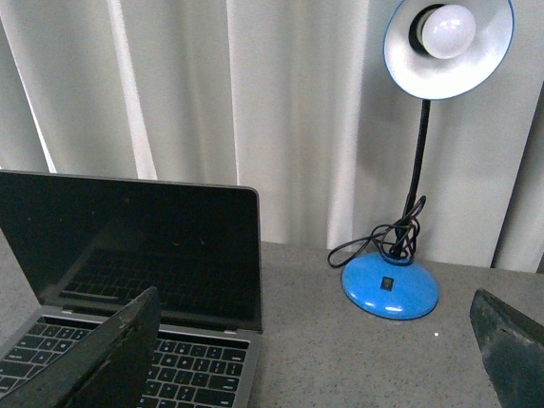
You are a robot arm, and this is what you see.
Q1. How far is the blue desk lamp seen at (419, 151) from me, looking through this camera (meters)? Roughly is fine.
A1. 0.50 m.

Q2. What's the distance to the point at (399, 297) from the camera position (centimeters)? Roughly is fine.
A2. 51 cm.

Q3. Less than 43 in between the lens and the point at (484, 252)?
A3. Yes.

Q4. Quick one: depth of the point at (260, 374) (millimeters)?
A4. 430 mm.

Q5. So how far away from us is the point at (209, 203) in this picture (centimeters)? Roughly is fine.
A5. 37 cm.

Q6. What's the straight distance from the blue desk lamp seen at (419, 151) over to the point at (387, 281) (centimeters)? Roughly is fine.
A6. 19 cm.

